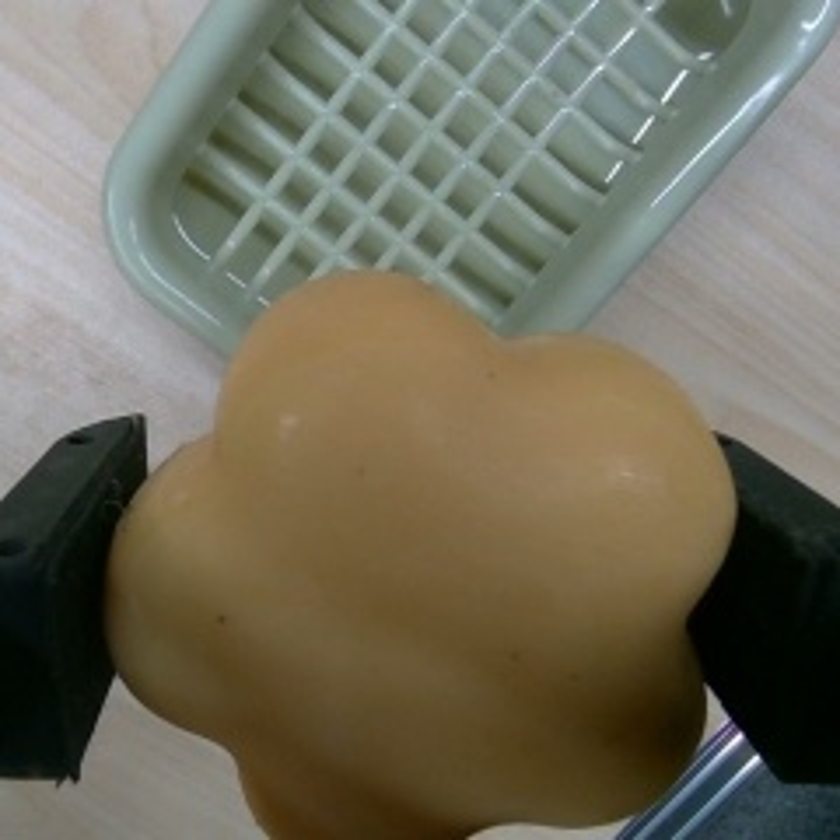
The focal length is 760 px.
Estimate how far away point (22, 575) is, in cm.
6.7
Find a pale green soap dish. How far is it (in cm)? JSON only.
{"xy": [491, 148], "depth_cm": 15.8}
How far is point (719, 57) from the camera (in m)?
0.154
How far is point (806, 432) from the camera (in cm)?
17.9
